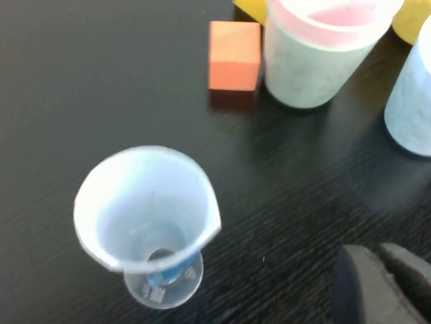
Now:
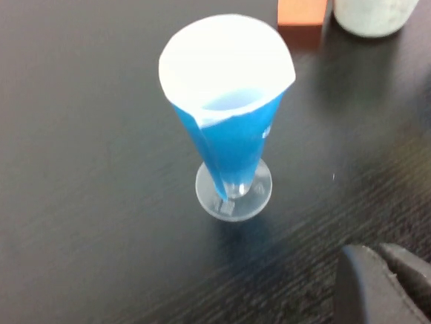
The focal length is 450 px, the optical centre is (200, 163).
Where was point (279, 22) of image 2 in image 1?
[210, 88]
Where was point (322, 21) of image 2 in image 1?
[254, 88]
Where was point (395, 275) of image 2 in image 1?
on the gripper
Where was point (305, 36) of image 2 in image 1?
[238, 103]
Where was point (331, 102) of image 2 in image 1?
[263, 176]
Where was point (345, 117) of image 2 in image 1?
[275, 194]
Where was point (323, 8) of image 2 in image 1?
[254, 78]
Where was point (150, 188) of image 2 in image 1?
[77, 272]
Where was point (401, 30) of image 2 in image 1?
[330, 103]
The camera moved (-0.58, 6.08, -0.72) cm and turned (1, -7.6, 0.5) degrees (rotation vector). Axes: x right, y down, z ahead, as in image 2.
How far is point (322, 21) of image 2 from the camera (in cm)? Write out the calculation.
Match in image 1: (254, 88)
Lens distortion: small
With the camera's turn undone = (254, 88) rotated by (-1, 7.6, -0.5) degrees = (315, 94)
Disparity in y = 94 − 21 = 73 px
Pixels from centre = 94 − 163 = -69 px
Depth = (focal length × move down − pixels from centre × move ahead) / disparity = (450 × 6.08 − (-69) × (-0.72)) / 73 = (2736 − 49.68) / 73 = 2686.32 / 73 = 36.8 cm
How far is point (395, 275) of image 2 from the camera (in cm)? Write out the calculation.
Match in image 1: it moves with the camera, so can't triangulate
Depth by eye ≈ 9.8 cm
